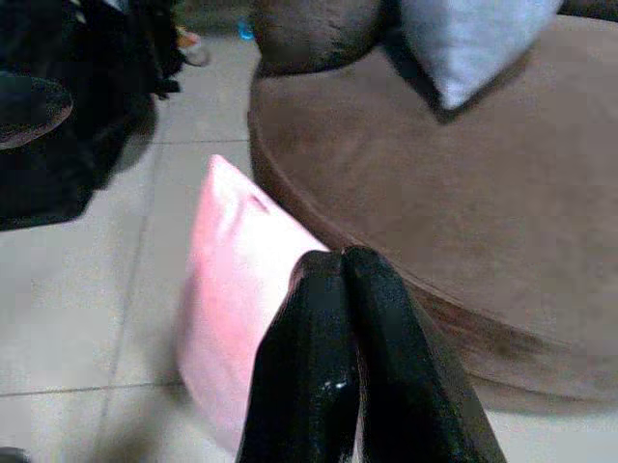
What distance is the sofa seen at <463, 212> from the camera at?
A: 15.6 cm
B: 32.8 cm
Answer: B
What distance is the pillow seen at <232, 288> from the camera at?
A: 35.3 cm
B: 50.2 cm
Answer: A
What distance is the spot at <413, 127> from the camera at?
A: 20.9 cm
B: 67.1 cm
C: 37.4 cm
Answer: C
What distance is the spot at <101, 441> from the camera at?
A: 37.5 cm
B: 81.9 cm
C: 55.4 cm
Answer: C
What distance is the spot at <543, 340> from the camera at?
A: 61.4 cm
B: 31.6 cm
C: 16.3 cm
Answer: B
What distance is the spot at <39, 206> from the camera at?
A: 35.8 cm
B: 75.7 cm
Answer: B
